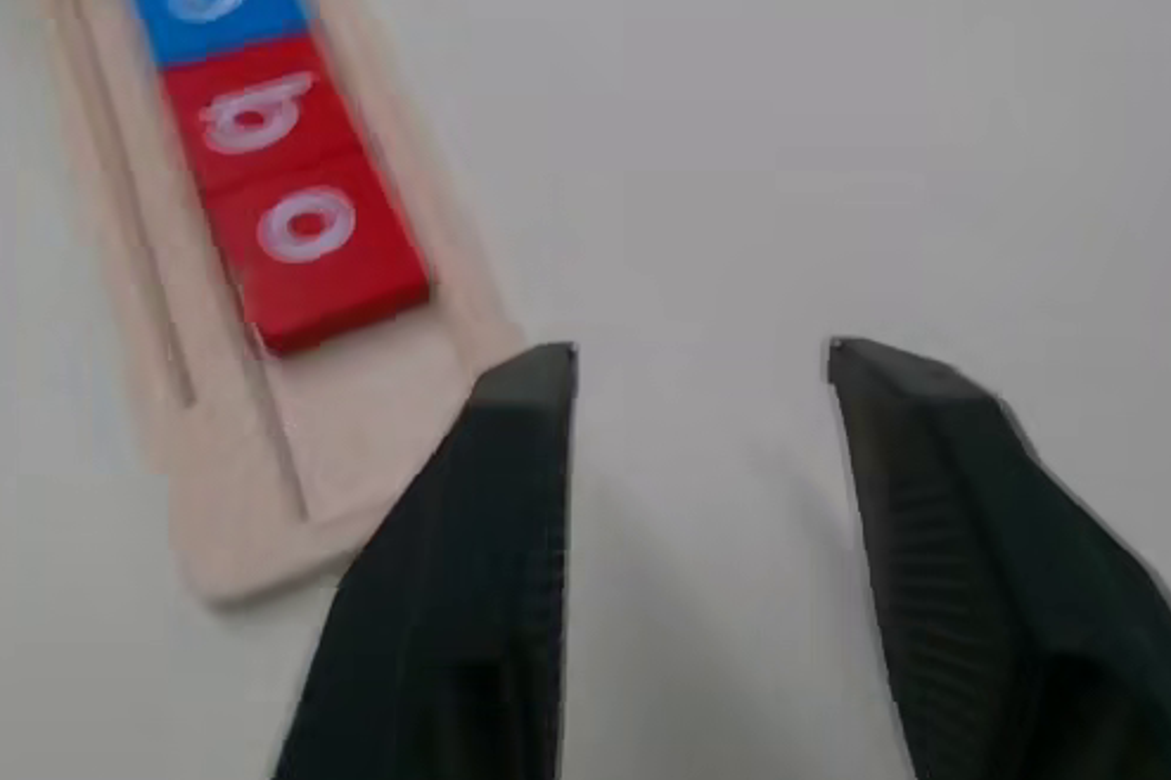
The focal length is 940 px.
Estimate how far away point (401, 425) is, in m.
0.165
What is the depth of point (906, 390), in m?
0.081
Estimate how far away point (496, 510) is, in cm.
6.8
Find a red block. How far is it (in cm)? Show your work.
Position in the image: (316, 243)
Opposite edges: (235, 282), (399, 220)
Span in the image = √((399 - 235)² + (282 - 220)²) = 175 px
True span ≈ 3.1 cm
Depth = focal length · true span / span in the image = 940 · 3.1 / 175 = 16.7 cm
